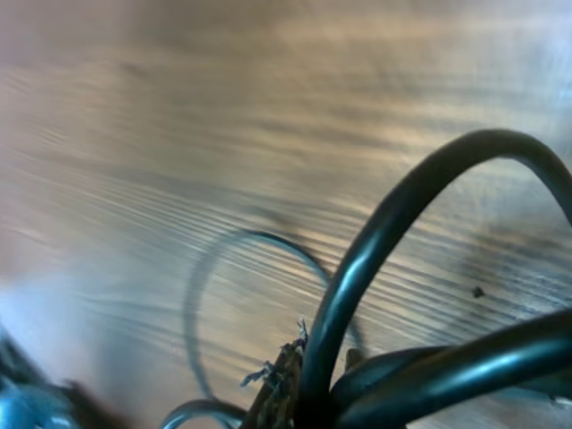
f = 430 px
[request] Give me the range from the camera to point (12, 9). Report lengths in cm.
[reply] 37.8 centimetres from the camera.
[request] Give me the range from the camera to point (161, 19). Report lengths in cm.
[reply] 23.0 centimetres from the camera.
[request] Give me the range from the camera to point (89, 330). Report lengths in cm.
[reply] 46.6 centimetres from the camera.
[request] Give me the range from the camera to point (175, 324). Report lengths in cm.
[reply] 31.6 centimetres from the camera.
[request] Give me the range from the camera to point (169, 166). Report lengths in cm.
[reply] 26.3 centimetres from the camera.
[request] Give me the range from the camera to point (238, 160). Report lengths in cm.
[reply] 21.5 centimetres from the camera.
